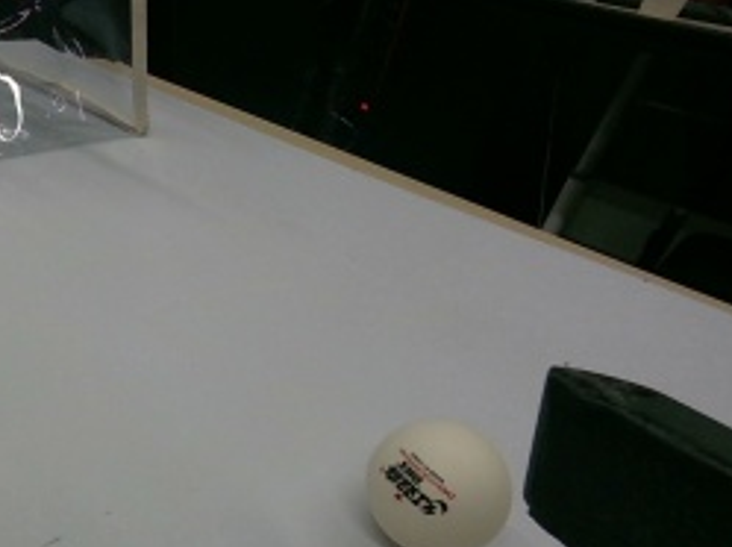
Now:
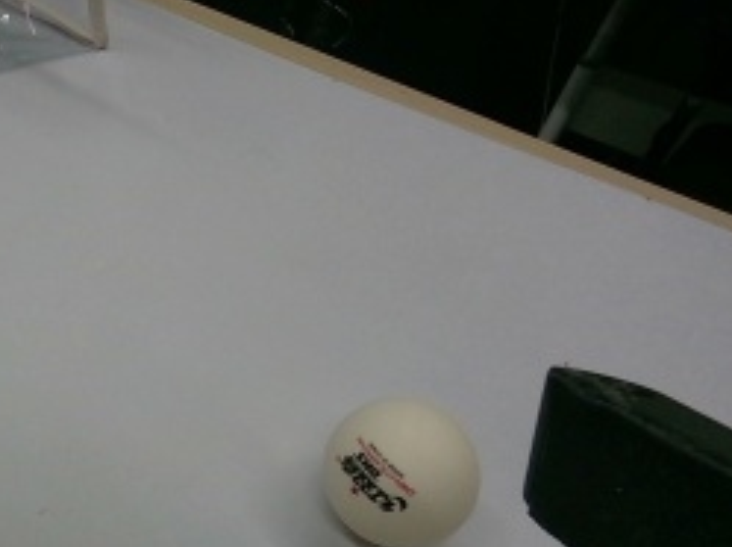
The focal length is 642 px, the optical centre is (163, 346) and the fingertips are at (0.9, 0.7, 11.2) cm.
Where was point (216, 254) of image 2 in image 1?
[251, 306]
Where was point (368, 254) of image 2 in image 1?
[391, 313]
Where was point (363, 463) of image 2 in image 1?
[405, 470]
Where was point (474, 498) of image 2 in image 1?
[508, 505]
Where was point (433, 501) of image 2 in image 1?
[471, 505]
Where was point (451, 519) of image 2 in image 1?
[488, 525]
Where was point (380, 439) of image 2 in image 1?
[420, 450]
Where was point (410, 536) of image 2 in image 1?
[449, 543]
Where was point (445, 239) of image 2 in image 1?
[460, 304]
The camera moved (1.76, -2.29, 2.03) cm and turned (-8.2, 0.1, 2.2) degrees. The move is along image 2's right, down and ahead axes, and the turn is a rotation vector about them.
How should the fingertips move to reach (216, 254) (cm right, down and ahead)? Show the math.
Match in image 1: (251, 306)
Lens distortion: small
With the camera's turn undone = (251, 306) rotated by (8.2, -0.1, -2.2) degrees = (248, 209)
Parallax in y = 209 - 254 = -45 px
Pixels from centre = 209 - 346 = -137 px
Depth = (focal length * move down - pixels from centre * move ahead) / parallax = (642 * (-2.29) - (-137) * 2.03) / (-45) = (-1470.18 - (-278.11)) / (-45) = -1192.07 / (-45) = 26.5 cm
Right of the camera = (x - centre x) * depth / focal length = (216 - 163) * 26.5 / 642 = 2.2 cm
Down from the camera = (y - centre y) * depth / focal length = (254 - 346) * 26.5 / 642 = -3.8 cm
Offset = (right, down, depth) - fingertips = (2.2, -3.8, 26.5) - (0.9, 0.7, 11.2) = (1.3, -4.5, 15.3) cm
Between the fingers? no
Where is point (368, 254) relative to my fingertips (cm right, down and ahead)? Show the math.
Match in image 1: (391, 313)
Lens distortion: small
With the camera's turn undone = (391, 313) rotated by (8.2, -0.1, -2.2) degrees = (391, 211)
Parallax in y = 211 - 254 = -43 px
Pixels from centre = 211 - 346 = -135 px
Depth = (focal length * move down - pixels from centre * move ahead) / parallax = (642 * (-2.29) - (-135) * 2.03) / (-43) = (-1470.18 - (-274.05)) / (-43) = -1196.13 / (-43) = 27.8 cm
Right of the camera = (x - centre x) * depth / focal length = (368 - 163) * 27.8 / 642 = 8.9 cm
Down from the camera = (y - centre y) * depth / focal length = (254 - 346) * 27.8 / 642 = -4.0 cm
Offset = (right, down, depth) - fingertips = (8.9, -4.0, 27.8) - (0.9, 0.7, 11.2) = (8.0, -4.7, 16.6) cm
Between the fingers? no
